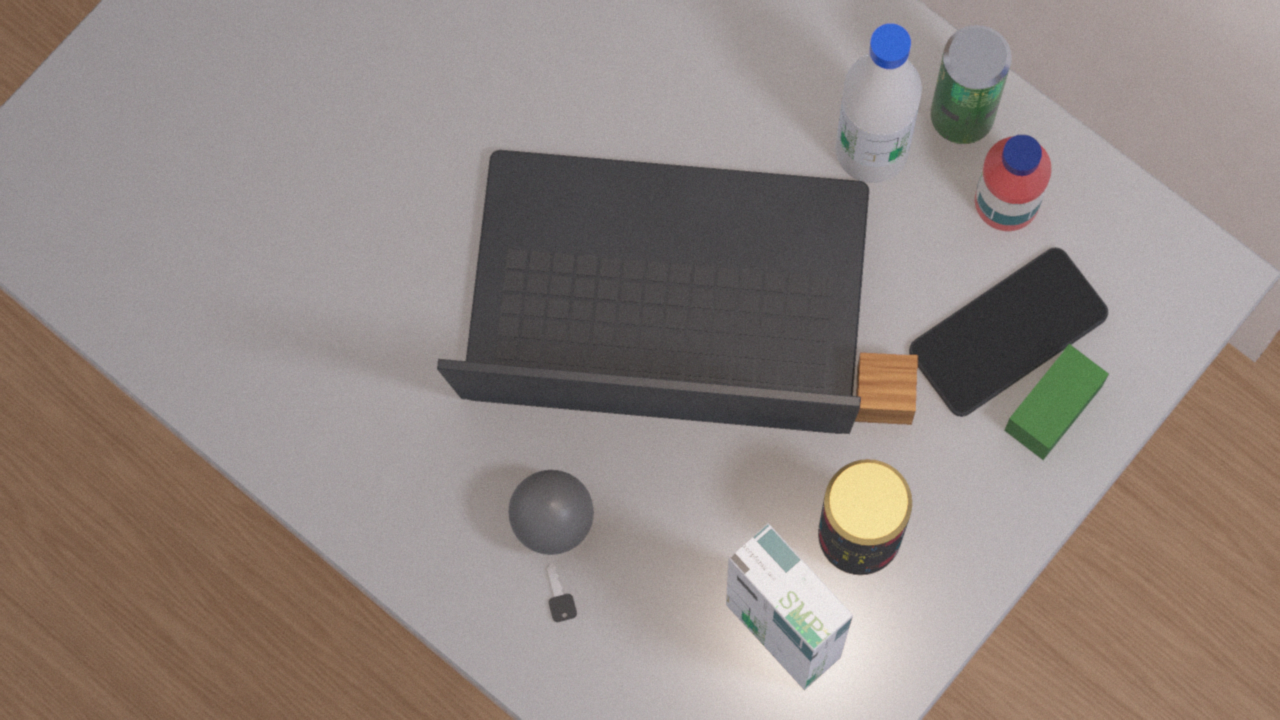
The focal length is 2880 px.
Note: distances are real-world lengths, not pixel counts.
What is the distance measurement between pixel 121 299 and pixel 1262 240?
1123mm

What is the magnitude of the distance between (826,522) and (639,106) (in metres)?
0.412

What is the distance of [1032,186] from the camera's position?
7.396 feet

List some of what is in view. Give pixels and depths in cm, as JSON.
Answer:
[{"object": "laptop", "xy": [666, 292], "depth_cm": 231.6}, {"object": "phone", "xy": [1008, 331], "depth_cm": 230.6}]

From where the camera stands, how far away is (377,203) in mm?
2354

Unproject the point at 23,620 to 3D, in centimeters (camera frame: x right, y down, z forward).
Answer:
(-64.6, 27.3, 302.0)

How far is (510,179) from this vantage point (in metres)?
2.345

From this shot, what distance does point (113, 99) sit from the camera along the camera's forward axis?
7.817ft

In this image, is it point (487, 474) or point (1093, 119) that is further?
point (1093, 119)

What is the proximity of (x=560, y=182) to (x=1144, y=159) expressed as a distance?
29.44 inches

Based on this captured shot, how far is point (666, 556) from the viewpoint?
2.270 m

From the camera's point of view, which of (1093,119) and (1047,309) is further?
(1093,119)

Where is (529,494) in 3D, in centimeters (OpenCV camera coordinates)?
(-8.5, 10.4, 222.2)

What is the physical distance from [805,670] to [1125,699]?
0.906m

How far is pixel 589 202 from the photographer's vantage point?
2338 mm

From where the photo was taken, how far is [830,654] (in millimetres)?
2167

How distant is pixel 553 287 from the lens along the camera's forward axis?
7.606ft

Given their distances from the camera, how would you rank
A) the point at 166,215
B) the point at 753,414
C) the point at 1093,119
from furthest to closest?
the point at 1093,119 → the point at 166,215 → the point at 753,414
